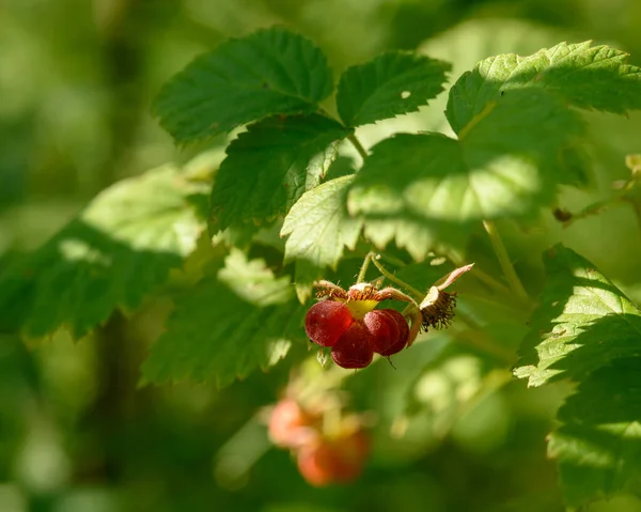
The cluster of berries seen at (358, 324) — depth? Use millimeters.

215 millimeters.

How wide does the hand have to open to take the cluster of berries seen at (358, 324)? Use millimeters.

20 millimeters.

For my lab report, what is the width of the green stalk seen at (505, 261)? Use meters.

0.002 meters.

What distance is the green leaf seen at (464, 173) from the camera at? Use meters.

0.192 meters.

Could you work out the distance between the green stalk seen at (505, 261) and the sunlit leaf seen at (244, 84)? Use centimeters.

6.9 centimeters.

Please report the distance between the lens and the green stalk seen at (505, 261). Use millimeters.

237 millimeters.

